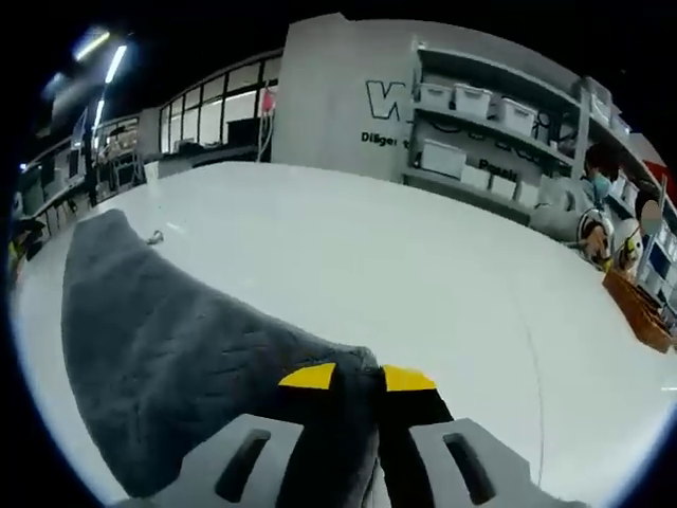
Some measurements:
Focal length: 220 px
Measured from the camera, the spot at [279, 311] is 0.18 m away.
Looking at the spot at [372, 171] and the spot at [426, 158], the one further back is the spot at [372, 171].
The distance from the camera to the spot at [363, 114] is 2.05 m.
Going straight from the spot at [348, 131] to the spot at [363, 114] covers 0.26 m.
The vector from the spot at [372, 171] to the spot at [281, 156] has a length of 1.17 m.
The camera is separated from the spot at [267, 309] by 0.18 m.
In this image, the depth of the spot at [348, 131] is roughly 2.20 m.
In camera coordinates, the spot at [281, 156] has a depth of 2.49 m.
